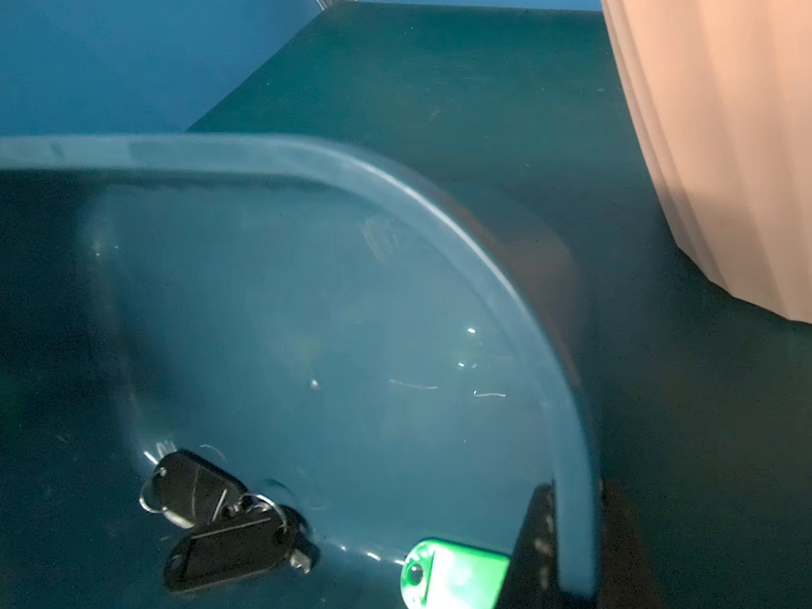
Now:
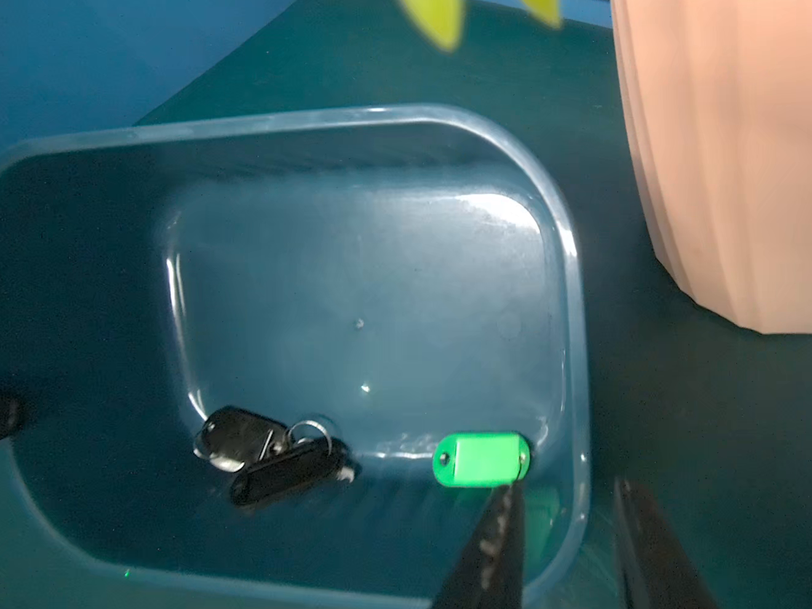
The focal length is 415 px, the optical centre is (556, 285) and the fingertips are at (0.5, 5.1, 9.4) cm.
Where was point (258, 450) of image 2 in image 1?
[210, 510]
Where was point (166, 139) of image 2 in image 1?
[78, 151]
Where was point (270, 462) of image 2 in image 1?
[221, 529]
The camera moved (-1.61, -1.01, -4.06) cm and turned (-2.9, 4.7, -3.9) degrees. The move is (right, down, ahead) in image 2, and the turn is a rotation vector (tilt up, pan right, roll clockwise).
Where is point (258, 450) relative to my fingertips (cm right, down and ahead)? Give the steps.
Match in image 1: (210, 510)
Lens distortion: small
With the camera's turn undone = (210, 510) rotated by (2.9, -4.7, 3.9) degrees = (143, 473)
Shift in x = 143 - 258 = -115 px
Pixels from centre = 143 - 556 = -413 px
Depth = (focal length * move right - pixels from centre * move ahead) / shift = (415 * (-1.61) - (-413) * (-4.06)) / (-115) = (-668.15 - 1676.78) / (-115) = -2344.93 / (-115) = 20.4 cm
Right of the camera ≈ -14.7 cm
Down from the camera ≈ 7.6 cm
From the fingertips = (right, down, depth) - fingertips = (-14.7, 7.6, 20.4) - (0.5, 5.1, 9.4) = (-15.2, 2.5, 11.0) cm
Is that point where the fingertips would close? no
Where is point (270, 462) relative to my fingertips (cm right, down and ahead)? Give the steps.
Match in image 1: (221, 529)
Lens distortion: small
With the camera's turn undone = (221, 529) rotated by (2.9, -4.7, 3.9) degrees = (155, 493)
Shift in x = 155 - 270 = -115 px
Pixels from centre = 155 - 556 = -401 px
Depth = (focal length * move right - pixels from centre * move ahead) / shift = (415 * (-1.61) - (-401) * (-4.06)) / (-115) = (-668.15 - 1628.06) / (-115) = -2296.21 / (-115) = 20.0 cm
Right of the camera ≈ -13.8 cm
Down from the camera ≈ 8.0 cm
From the fingertips = (right, down, depth) - fingertips = (-13.8, 8.0, 20.0) - (0.5, 5.1, 9.4) = (-14.3, 2.9, 10.6) cm
Is that point where the fingertips would close? no
